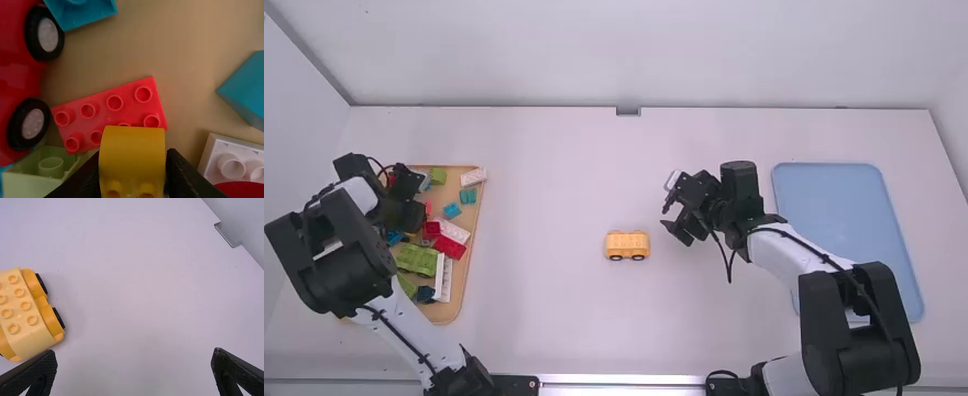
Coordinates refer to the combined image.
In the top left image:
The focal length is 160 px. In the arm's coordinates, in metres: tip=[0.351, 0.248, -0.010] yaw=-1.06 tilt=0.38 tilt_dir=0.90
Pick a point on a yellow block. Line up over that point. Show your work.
Yellow block: at (132, 154)
Where the gripper would land: (136, 159)
Error right in the image ≈ 0.000 m
Error up in the image ≈ 0.010 m
Image right, in the arm's axes = (cos(yaw), sin(yaw)) = (cos(-1.06), sin(-1.06)) = (0.489, -0.872)
Image up, in the arm's axes = (-sin(yaw), cos(yaw)) = (0.872, 0.489)
Move = error right × image right + error up × image up = 0.000 × (0.489, -0.872) + 0.010 × (0.872, 0.489) = (0.009, 0.005) m
Target = tip + move = (0.351, 0.248) + (0.009, 0.005) = (0.360, 0.253) m
Distance to move = √(0.009² + 0.005²) = 0.010 m
Already lined up (within 0.02 m)? 0.010 < 0.02, so yes
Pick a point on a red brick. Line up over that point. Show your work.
Red brick: at (114, 102)
Where the gripper would land: (136, 159)
Error right in the image ≈ -0.012 m
Error up in the image ≈ 0.033 m
Image right, in the arm's axes = (cos(yaw), sin(yaw)) = (cos(-1.06), sin(-1.06)) = (0.489, -0.872)
Image up, in the arm's axes = (-sin(yaw), cos(yaw)) = (0.872, 0.489)
Move = error right × image right + error up × image up = -0.012 × (0.489, -0.872) + 0.033 × (0.872, 0.489) = (0.023, 0.027) m
Target = tip + move = (0.351, 0.248) + (0.023, 0.027) = (0.374, 0.275) m
Distance to move = √(0.023² + 0.027²) = 0.035 m
Already lined up (within 0.02 m)? 0.035 ≥ 0.02, so no
